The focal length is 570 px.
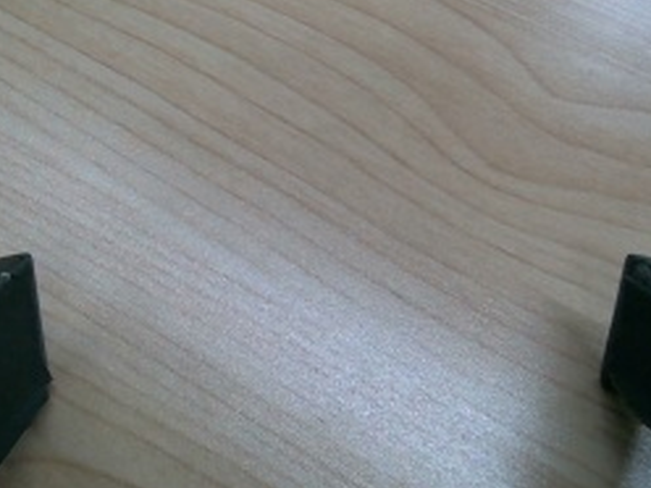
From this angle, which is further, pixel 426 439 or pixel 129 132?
pixel 129 132

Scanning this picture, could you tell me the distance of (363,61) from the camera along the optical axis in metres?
0.128

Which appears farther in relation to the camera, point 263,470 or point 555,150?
point 555,150

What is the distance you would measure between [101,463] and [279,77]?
0.277ft

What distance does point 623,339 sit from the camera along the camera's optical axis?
8.3cm

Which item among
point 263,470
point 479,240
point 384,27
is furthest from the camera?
point 384,27

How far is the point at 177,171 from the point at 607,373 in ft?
0.280

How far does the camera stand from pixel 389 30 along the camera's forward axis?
13.3cm

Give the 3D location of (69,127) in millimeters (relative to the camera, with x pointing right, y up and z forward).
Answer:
(-54, 25, 115)

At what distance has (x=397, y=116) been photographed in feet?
0.402

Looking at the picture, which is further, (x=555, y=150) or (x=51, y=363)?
(x=555, y=150)

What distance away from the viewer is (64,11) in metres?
0.129

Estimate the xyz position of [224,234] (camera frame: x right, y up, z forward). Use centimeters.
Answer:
(-1.9, 0.2, 10.7)

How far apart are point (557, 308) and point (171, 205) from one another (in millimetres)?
74

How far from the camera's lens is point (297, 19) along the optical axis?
0.133 m

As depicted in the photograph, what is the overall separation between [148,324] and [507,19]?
0.350ft

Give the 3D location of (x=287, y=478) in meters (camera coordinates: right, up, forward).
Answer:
(-0.006, -0.037, 0.090)

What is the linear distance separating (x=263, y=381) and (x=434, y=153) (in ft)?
0.189

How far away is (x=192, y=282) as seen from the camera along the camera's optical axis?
0.337ft

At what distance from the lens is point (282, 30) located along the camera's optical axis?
5.16 inches

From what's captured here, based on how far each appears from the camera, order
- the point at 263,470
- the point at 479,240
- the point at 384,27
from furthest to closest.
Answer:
the point at 384,27 → the point at 479,240 → the point at 263,470

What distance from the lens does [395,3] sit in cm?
13.7

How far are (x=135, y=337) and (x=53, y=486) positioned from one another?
0.087 feet
